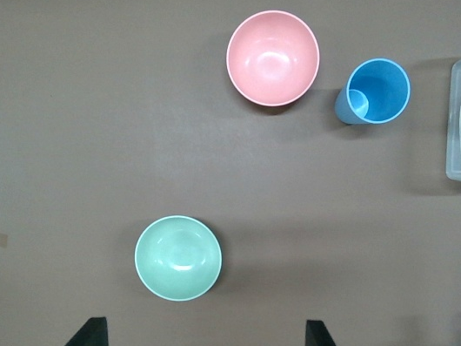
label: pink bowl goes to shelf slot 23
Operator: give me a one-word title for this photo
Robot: dishware
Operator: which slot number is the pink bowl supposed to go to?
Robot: the pink bowl should go to shelf slot 23.
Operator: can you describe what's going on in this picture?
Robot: a few pieces of plain colored dishware are spread out on a flat grayish surface, seen from above. there's a pink bowl and a blue cup toward the top, a mint green bowl lower down, and part of a light blue object at the right edge. two dark gripper tips poke in at the bottom.
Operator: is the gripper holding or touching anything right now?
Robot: no, nothing
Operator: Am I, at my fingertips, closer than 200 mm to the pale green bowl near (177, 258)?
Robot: no
